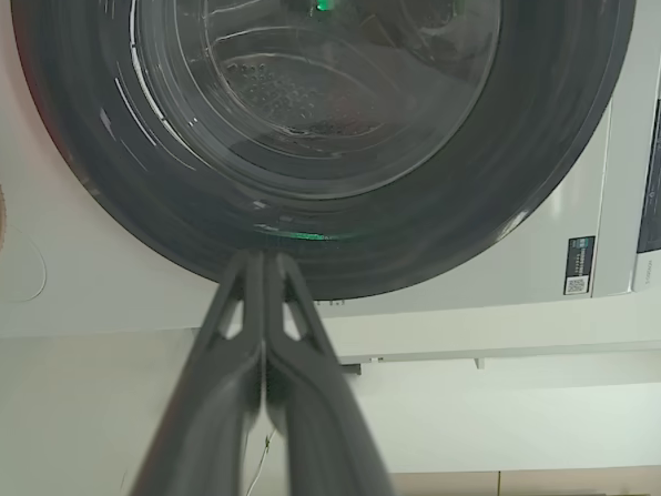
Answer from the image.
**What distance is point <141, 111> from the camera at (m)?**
It's roughly 0.429 metres from the lens.

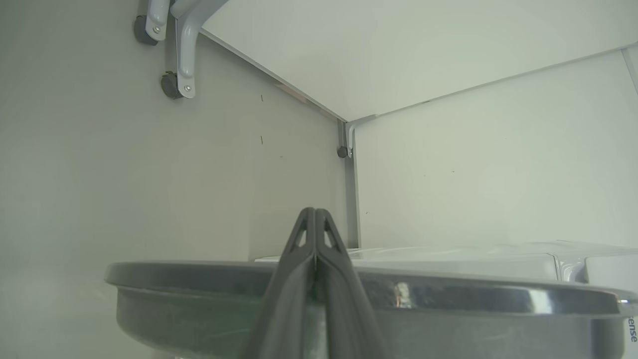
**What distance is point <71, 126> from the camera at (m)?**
It's roughly 0.355 metres from the lens.

